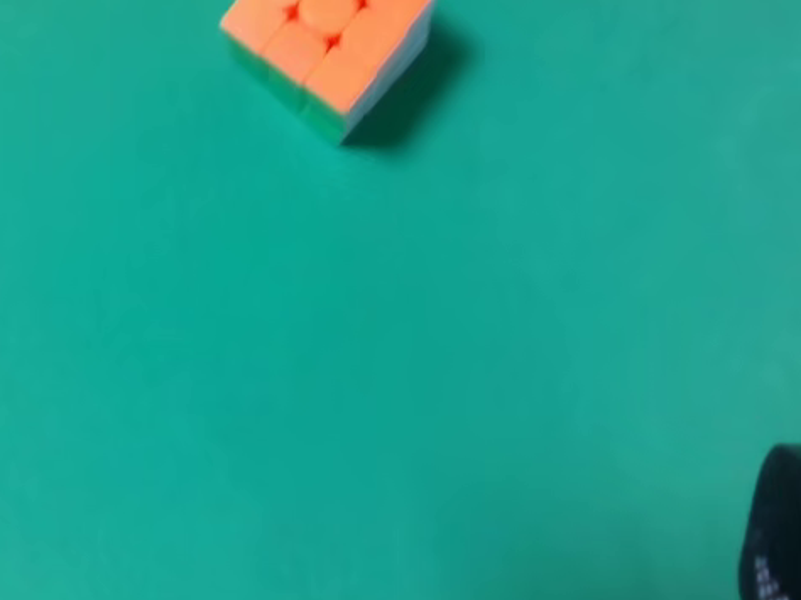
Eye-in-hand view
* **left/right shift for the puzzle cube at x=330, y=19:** right: 1.7 cm
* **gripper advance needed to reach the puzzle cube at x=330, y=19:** 27.3 cm
